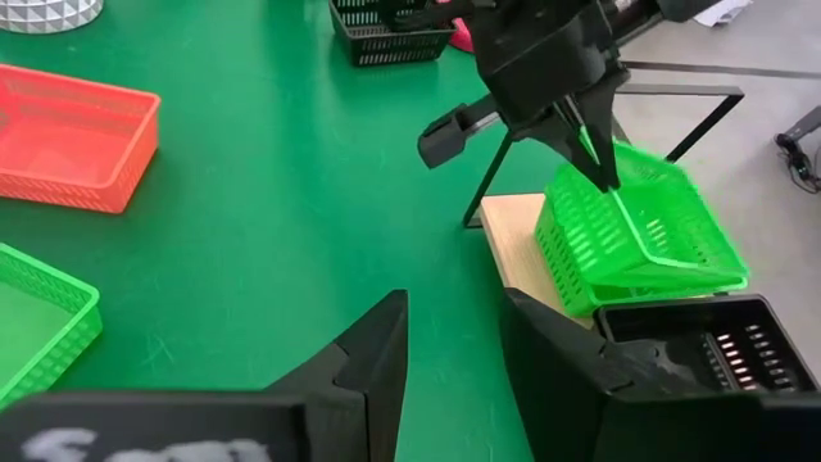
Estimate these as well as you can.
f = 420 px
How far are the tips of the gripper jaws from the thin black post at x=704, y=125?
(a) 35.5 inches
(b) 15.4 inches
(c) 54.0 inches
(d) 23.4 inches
(b) 15.4 inches

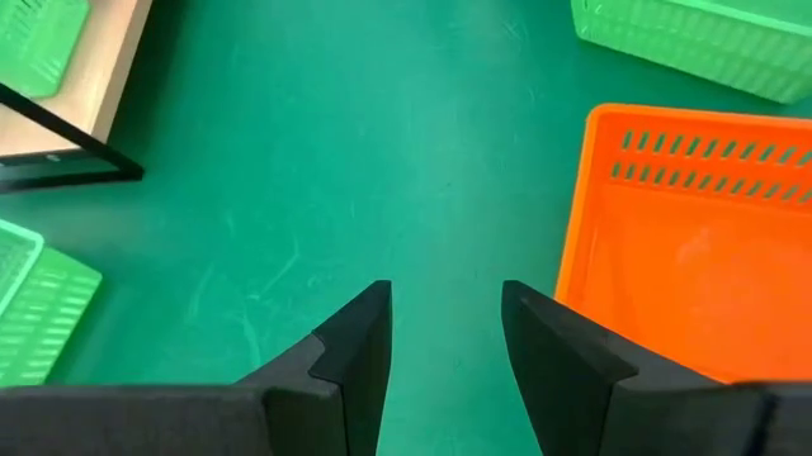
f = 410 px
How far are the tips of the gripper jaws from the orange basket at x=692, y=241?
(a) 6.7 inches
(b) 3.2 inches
(a) 6.7 inches

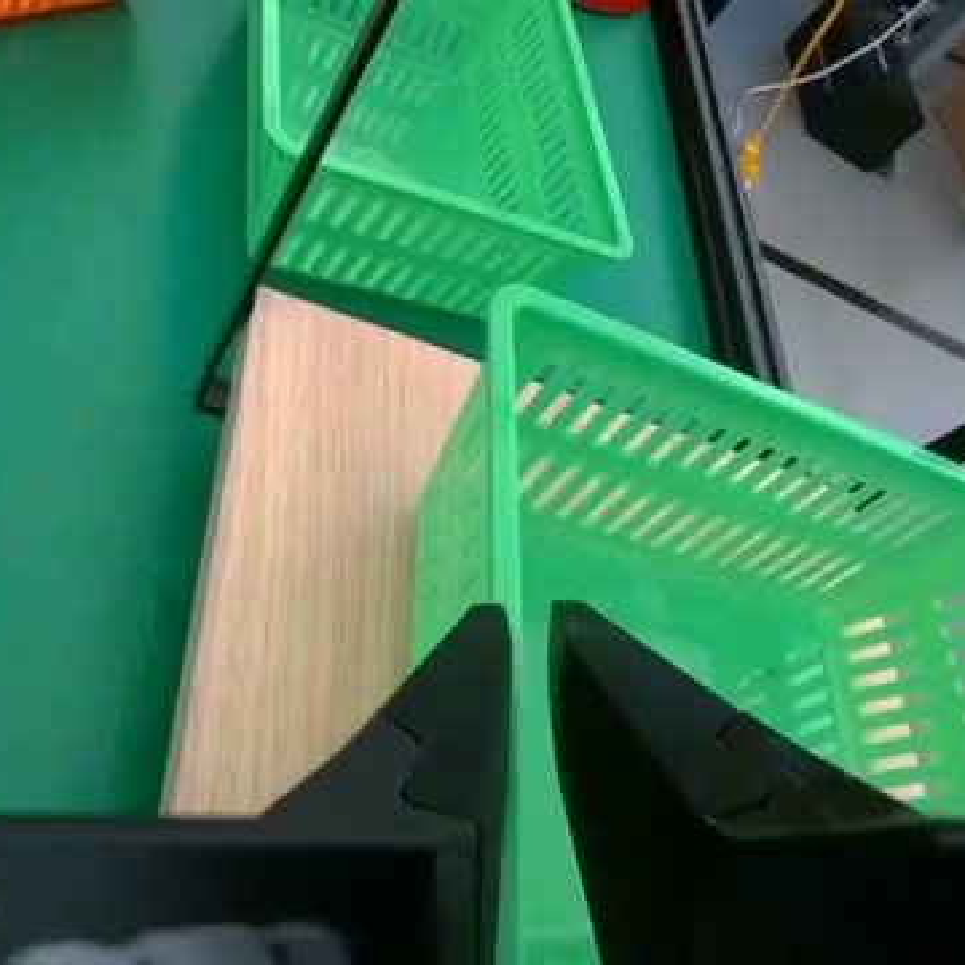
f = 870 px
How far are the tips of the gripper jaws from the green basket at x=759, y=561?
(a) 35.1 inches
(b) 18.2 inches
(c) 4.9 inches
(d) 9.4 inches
(c) 4.9 inches

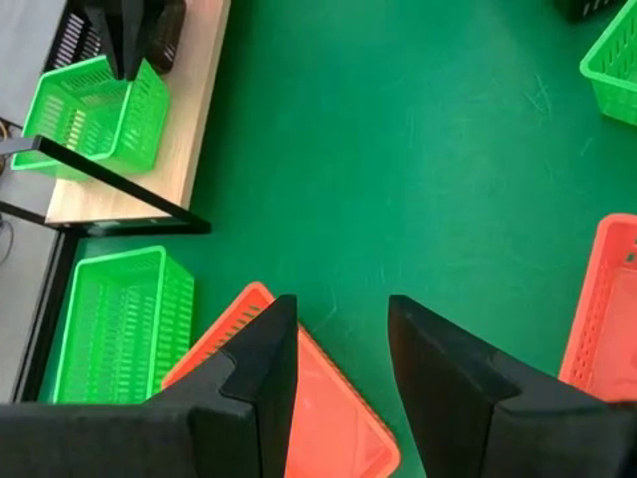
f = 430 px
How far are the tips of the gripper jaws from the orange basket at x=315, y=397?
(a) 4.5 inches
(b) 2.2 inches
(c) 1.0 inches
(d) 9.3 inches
(d) 9.3 inches

